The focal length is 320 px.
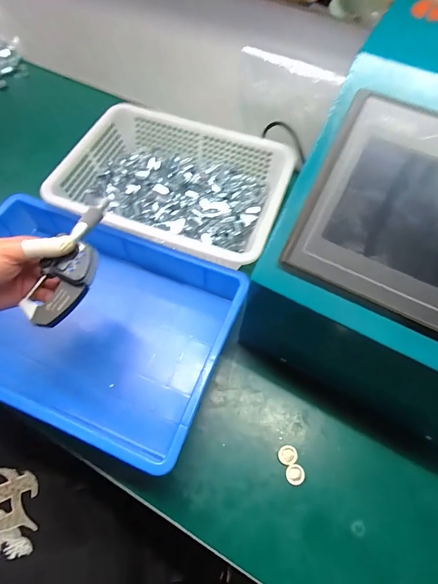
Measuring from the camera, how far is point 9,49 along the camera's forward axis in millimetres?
716

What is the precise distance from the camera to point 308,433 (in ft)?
1.275

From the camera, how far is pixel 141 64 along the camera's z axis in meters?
0.722

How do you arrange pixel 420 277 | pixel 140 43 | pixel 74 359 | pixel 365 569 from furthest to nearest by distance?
1. pixel 140 43
2. pixel 74 359
3. pixel 365 569
4. pixel 420 277

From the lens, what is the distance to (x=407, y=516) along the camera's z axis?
0.348 m

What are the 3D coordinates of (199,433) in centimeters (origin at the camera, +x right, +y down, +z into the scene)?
(-2.3, 16.9, 38.6)

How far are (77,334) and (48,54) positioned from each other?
2.367ft

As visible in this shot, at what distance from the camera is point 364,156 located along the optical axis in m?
0.255

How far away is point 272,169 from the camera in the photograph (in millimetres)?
529

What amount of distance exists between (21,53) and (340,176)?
0.839 meters

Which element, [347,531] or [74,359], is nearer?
[347,531]

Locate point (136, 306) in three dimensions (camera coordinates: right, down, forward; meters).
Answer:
(-0.118, 0.021, 0.464)

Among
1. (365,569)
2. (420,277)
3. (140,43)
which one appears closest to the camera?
(420,277)

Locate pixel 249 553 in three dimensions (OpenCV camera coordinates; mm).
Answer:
(32, 269, 332)

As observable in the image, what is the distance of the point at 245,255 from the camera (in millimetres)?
405

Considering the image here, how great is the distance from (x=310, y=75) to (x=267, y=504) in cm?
52.2

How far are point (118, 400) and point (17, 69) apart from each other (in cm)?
77.8

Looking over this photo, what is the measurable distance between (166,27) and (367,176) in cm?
57.3

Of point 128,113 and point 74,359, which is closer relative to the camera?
point 74,359

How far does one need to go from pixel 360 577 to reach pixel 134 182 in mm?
571

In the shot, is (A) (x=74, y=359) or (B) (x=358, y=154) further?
(A) (x=74, y=359)

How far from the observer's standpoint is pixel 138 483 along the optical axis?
358 mm

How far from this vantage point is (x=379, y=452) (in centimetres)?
37.5
